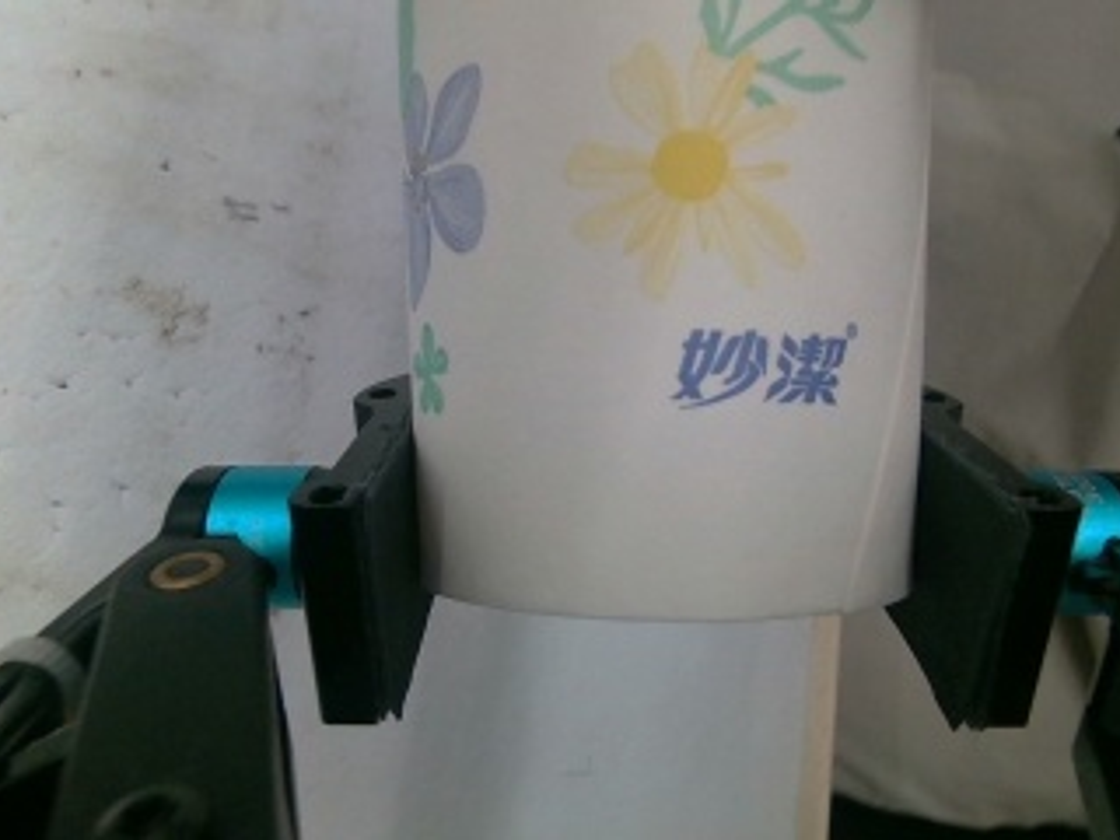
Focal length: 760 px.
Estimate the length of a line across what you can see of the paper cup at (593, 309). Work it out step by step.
Real size ≈ 4.4 cm
Opposite edges: (411, 309), (918, 309)
Apparent size = 918 - 411 = 507 px
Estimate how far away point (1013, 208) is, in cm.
35.7
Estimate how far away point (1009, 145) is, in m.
0.355
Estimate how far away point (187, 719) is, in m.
0.050
